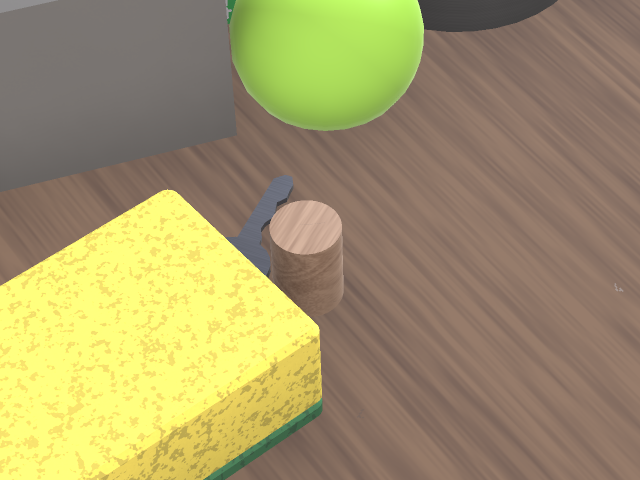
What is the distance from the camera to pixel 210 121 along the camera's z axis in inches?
24.10

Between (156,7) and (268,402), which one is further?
(156,7)

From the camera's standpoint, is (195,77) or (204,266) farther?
(195,77)

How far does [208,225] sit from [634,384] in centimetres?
13.5

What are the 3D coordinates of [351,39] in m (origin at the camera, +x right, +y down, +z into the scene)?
(0.010, -0.063, 0.578)

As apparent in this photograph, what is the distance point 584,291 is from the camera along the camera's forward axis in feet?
1.875

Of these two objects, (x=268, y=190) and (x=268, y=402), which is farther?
(x=268, y=190)

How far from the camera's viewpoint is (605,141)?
24.18 inches

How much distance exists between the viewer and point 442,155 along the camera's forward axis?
24.09 inches

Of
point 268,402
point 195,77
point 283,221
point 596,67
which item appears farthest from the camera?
point 596,67

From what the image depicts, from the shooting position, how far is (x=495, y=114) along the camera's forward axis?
2.047 ft

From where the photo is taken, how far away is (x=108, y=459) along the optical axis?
19.12 inches

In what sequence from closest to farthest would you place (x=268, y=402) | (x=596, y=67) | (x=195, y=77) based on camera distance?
(x=268, y=402)
(x=195, y=77)
(x=596, y=67)

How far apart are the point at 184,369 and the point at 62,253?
2.25 inches

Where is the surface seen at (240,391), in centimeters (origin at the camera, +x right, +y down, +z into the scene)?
(-2.2, 4.2, 50.4)

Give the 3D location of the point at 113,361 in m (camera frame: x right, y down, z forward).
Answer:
(-0.057, 0.034, 0.507)

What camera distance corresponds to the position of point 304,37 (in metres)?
0.578

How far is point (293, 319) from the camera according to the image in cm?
51.5

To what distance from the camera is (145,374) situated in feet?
1.653

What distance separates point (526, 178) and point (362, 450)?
0.121 m

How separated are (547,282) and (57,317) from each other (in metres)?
0.156

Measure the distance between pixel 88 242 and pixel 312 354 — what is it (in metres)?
0.075

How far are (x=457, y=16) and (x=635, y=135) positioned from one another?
7.8cm
